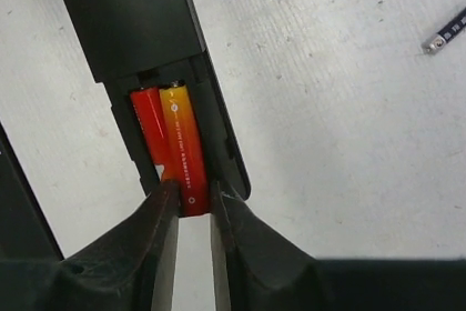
I need to move sideways to line up with the dark grey battery seen at (449, 31), and the move is 6.1 inches to the right.
Depth-wise, along the approach, the orange-red battery seen at (180, 122) lies in front of the fingers by 0.4 inches.
The approach depth from the fingertips to the dark grey battery seen at (449, 31) is about 5.5 inches.
